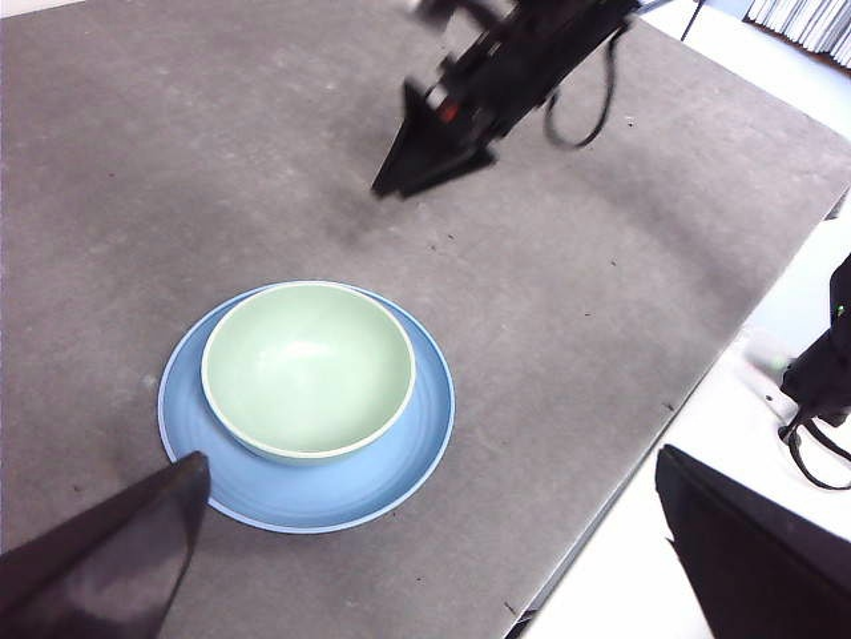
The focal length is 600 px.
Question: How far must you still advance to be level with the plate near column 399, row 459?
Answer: 25.2 cm

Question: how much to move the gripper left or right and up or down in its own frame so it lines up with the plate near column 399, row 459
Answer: 2.6 cm left / 16.6 cm down

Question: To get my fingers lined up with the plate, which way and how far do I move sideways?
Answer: 2.6 cm left

